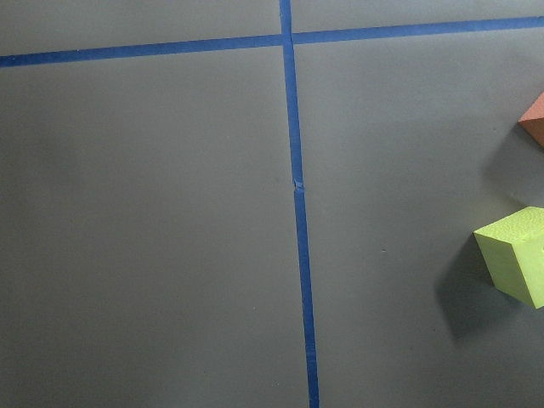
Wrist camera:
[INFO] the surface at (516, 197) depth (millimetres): 378
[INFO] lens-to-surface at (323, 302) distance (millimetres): 383
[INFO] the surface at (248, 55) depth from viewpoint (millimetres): 358
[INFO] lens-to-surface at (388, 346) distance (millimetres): 388
